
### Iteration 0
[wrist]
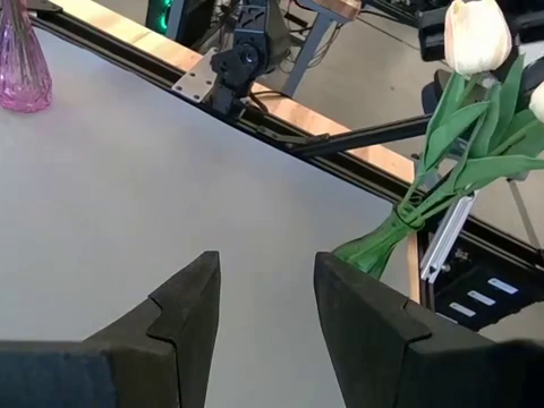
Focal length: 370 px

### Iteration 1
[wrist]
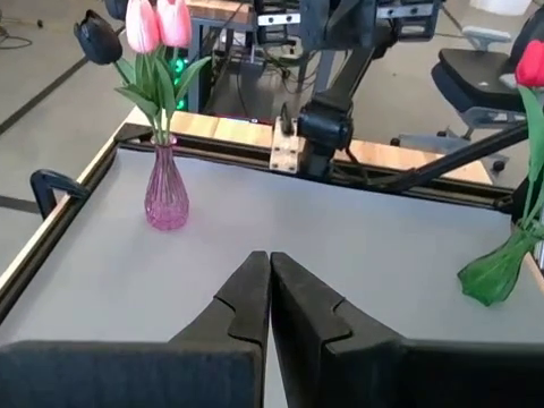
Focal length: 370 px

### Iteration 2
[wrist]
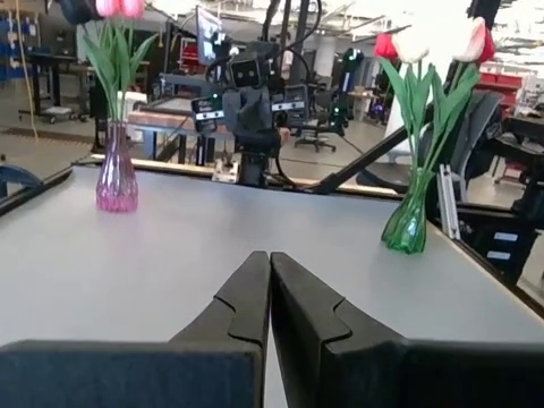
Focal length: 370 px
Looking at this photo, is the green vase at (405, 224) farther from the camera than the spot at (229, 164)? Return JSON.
{"answer": false}
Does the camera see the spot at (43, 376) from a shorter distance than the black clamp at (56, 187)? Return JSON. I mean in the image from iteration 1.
{"answer": true}
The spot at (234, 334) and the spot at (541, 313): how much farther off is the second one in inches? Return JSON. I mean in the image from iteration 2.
{"answer_in": 16.4}
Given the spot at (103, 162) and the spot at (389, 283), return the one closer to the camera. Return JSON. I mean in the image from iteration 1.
{"answer": "spot at (389, 283)"}
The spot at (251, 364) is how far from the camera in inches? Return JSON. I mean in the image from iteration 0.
{"answer_in": 13.8}
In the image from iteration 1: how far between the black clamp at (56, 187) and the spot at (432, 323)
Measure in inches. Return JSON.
{"answer_in": 23.0}
